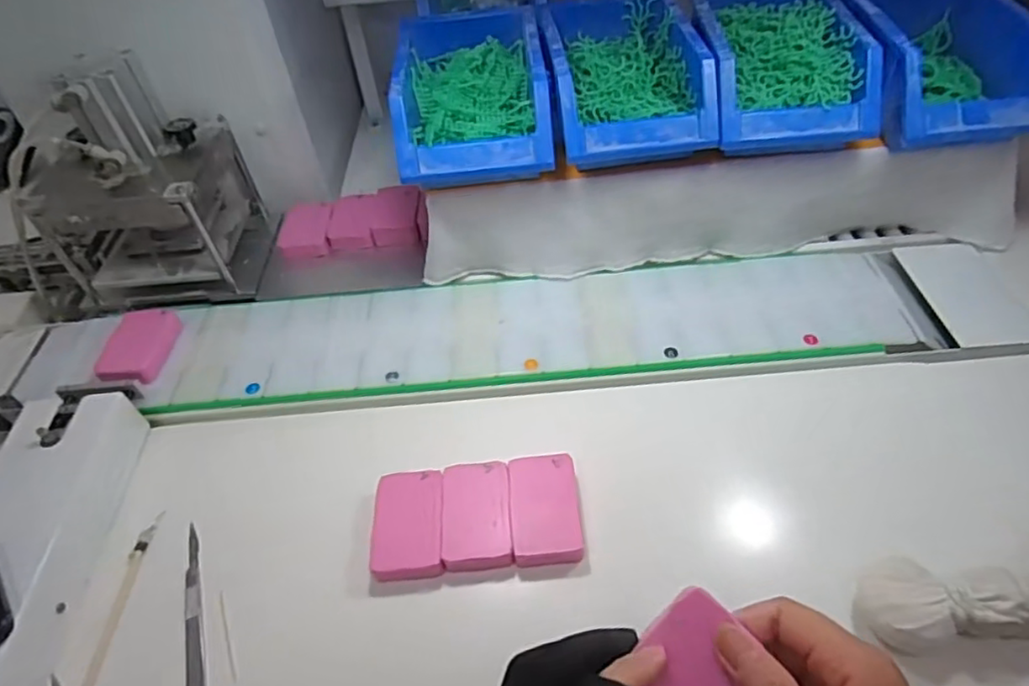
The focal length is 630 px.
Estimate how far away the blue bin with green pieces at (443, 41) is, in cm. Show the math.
Edges: (472, 11), (471, 184)
True span ~ 14.9 cm
Span in pixels = sqrt((472 - 471)**2 + (184 - 11)**2) = 173 px
Depth = focal length * true span / span in pixels = 630 * 14.9 / 173 = 54.3 cm
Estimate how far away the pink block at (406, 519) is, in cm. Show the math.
Edges: (406, 472), (406, 579)
True span ~ 7.3 cm
Span in pixels = 579 - 472 = 107 px
Depth = focal length * true span / span in pixels = 630 * 7.3 / 107 = 43.0 cm
